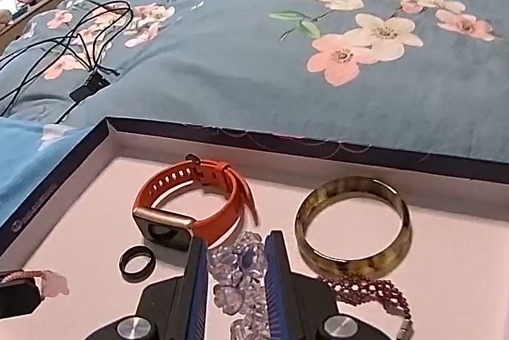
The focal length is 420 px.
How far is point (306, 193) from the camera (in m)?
0.249
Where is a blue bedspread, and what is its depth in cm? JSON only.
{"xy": [458, 4], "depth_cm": 56.1}
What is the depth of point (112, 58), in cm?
78.1
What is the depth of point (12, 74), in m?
0.848
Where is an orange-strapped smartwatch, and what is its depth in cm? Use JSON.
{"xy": [167, 228], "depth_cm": 23.0}
